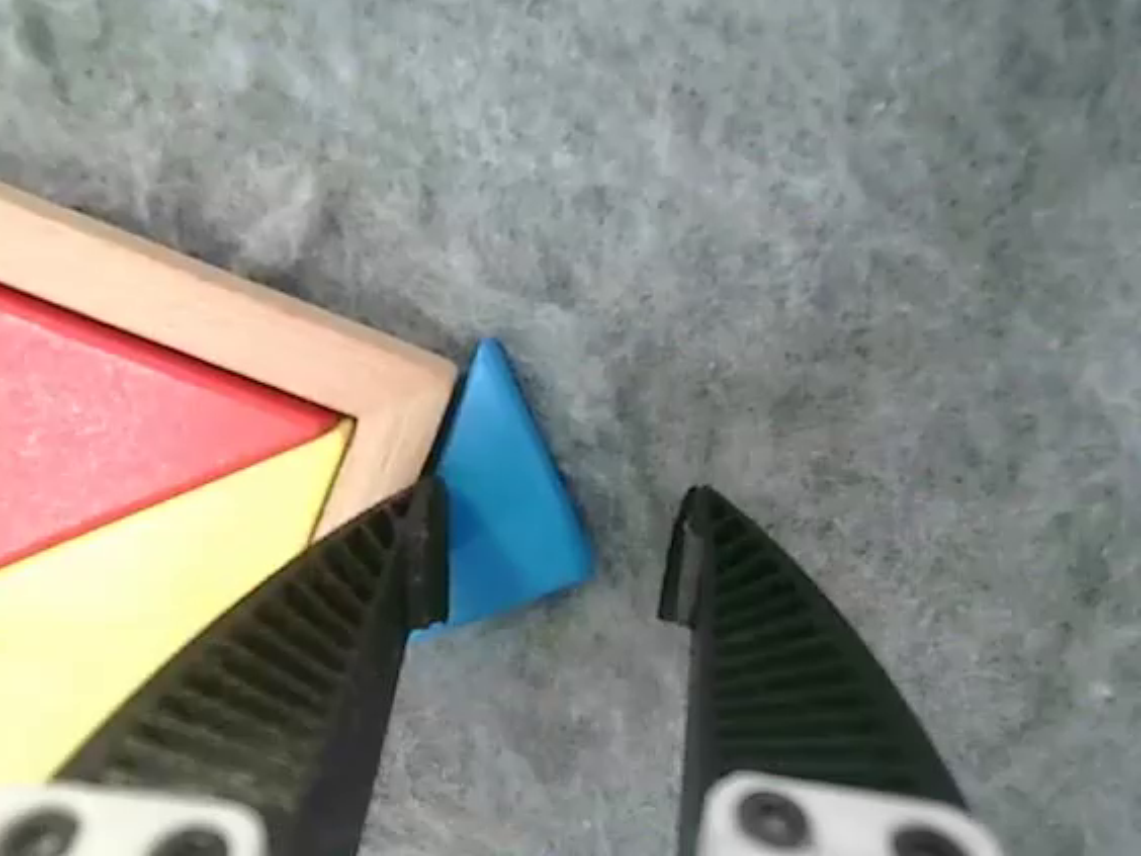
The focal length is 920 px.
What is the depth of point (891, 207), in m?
0.12
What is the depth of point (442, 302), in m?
0.12
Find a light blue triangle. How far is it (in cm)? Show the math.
Position in the image: (502, 496)
Edges: (446, 488), (576, 507)
Apparent size = sqrt((576 - 446)**2 + (507 - 488)**2) = 131 px
Physical size ~ 1.7 cm
Distance = focal length * physical size / apparent size = 920 * 1.7 / 131 = 11.9 cm
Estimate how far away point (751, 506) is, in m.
0.13
